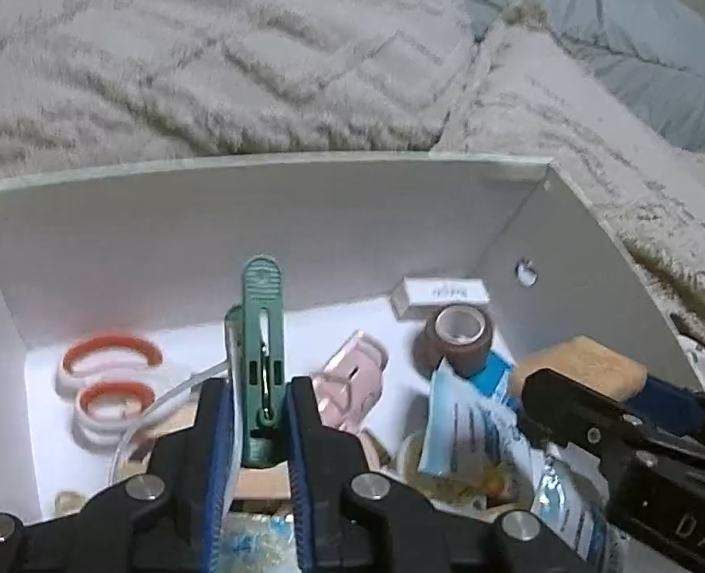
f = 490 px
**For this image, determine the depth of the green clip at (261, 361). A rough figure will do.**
About 114 millimeters

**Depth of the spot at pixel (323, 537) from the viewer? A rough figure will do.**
About 71 millimeters

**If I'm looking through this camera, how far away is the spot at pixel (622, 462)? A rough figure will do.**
About 113 millimeters

